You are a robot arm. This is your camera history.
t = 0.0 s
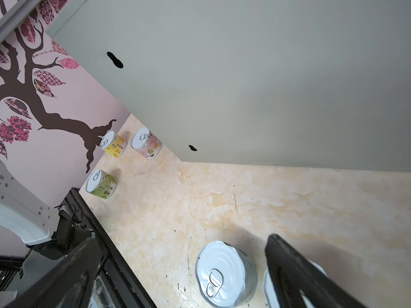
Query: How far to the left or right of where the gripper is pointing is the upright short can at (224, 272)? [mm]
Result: 62 mm to the right
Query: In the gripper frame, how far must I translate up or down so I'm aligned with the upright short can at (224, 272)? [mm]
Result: 165 mm down
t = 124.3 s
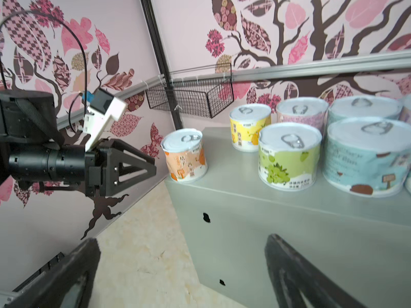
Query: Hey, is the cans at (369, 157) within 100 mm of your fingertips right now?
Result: Nope
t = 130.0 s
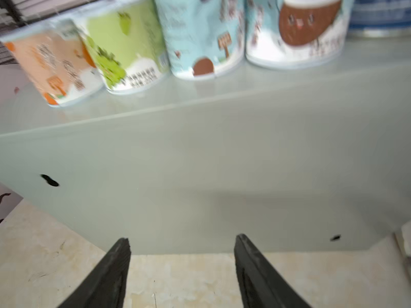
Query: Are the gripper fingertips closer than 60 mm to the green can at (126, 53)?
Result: Nope
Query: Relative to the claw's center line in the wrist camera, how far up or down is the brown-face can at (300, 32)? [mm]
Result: 99 mm up
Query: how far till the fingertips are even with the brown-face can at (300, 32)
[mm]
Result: 77 mm
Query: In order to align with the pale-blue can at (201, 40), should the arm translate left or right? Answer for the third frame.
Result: Right
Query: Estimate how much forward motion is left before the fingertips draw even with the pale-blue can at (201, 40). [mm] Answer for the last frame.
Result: 95 mm
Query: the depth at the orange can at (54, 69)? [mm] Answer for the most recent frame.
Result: 157 mm
